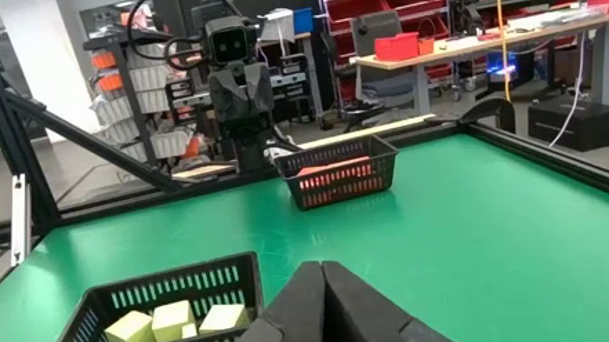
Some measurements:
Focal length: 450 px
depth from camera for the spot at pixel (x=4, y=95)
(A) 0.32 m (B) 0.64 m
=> B
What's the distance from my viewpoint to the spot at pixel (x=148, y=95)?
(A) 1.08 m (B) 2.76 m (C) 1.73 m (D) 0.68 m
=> B
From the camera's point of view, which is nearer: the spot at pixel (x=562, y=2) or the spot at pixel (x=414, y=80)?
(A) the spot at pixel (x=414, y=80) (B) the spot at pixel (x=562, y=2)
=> A
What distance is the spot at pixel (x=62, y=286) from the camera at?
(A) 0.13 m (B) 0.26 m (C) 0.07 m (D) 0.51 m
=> D
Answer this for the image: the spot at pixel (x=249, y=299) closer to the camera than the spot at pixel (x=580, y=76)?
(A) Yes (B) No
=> A
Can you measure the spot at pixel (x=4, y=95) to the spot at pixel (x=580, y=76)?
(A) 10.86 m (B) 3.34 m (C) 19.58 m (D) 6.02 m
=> B
